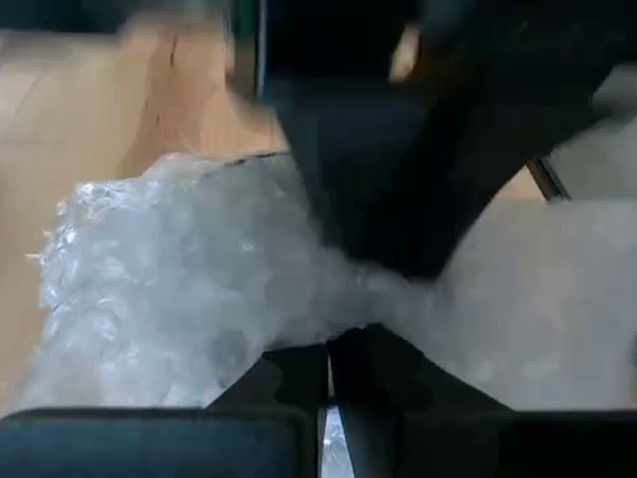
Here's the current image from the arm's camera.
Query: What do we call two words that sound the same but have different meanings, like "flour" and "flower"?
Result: They are called homophones.
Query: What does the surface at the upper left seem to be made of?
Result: Light brown wood
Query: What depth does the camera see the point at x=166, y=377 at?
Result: 9.3 cm
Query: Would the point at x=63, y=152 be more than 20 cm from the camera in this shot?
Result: yes
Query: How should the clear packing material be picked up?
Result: Pinch a loose edge gently and lift it slowly so the bubbles don't pop.
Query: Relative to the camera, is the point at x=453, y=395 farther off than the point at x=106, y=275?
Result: no
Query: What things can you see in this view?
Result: I can see bubble wrap on a wooden surface, a blurry dark object above it, and the black gripper fingers at the bottom.
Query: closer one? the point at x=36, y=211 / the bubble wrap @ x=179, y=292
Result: the bubble wrap @ x=179, y=292
